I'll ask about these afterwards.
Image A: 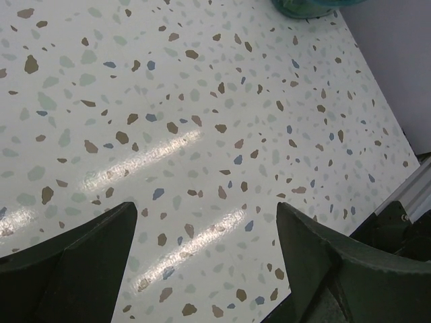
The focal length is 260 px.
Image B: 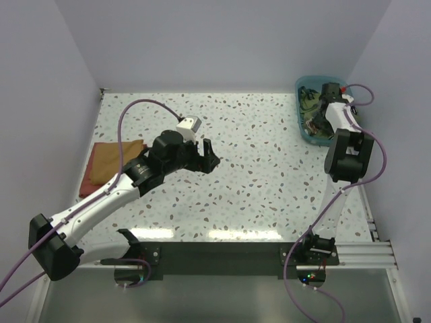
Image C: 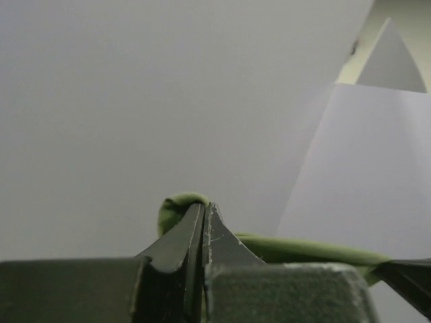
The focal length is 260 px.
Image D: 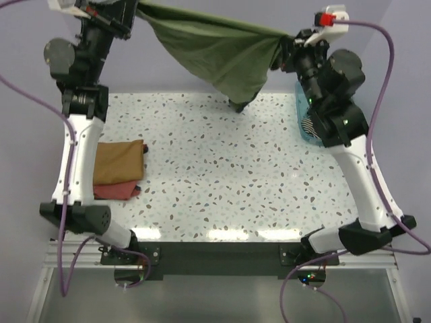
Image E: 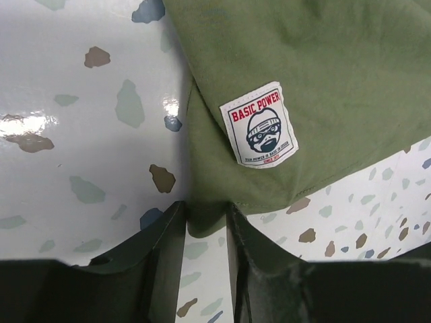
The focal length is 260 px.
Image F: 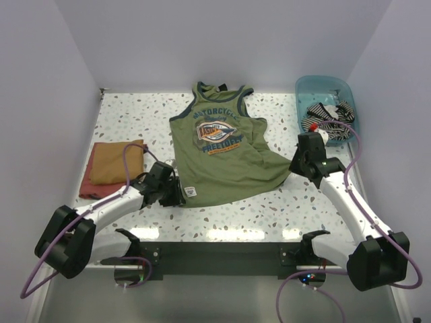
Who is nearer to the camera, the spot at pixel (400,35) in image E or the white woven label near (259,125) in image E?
The white woven label near (259,125) in image E
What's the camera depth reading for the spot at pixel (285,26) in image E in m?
0.122 m
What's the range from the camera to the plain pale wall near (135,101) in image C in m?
0.466 m
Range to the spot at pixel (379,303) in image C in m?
0.745 m
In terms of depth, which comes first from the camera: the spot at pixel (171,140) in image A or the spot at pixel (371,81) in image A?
The spot at pixel (171,140) in image A
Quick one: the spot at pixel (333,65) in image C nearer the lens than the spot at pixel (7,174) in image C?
Nope
